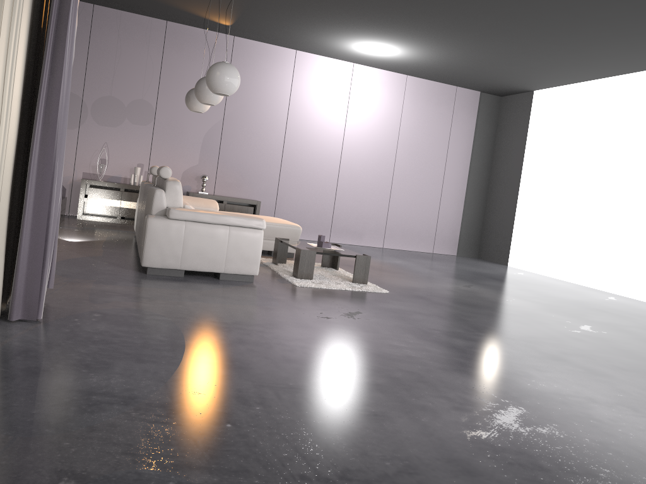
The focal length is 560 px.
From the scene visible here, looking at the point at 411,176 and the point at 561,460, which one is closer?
the point at 561,460

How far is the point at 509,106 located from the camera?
10.0 m

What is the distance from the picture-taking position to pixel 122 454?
159 centimetres

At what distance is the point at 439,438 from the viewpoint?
1996 mm

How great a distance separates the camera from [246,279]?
15.1 ft

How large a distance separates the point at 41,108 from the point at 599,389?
3096mm

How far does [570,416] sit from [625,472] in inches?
19.4

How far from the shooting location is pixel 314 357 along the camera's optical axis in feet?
9.08

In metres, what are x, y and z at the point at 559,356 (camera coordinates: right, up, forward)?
(1.48, -0.89, 3.50)

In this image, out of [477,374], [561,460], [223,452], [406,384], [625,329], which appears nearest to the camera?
[223,452]

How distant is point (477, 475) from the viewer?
1.76m

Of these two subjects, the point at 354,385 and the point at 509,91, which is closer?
the point at 354,385

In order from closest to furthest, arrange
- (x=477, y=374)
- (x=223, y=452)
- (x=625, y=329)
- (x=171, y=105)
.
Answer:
(x=223, y=452)
(x=477, y=374)
(x=625, y=329)
(x=171, y=105)

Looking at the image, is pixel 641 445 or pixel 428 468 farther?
pixel 641 445

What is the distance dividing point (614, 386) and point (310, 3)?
17.2 feet

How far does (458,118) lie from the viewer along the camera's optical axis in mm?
9966

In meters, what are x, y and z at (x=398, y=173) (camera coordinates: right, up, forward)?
(1.30, 0.71, 9.65)

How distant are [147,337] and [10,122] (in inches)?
46.5

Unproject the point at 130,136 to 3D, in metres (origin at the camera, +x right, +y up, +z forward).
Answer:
(-2.81, 1.14, 8.15)

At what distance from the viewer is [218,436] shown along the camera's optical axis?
5.85ft

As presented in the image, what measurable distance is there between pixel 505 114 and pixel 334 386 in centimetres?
873

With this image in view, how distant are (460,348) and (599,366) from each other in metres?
0.85

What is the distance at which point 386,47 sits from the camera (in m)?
8.01
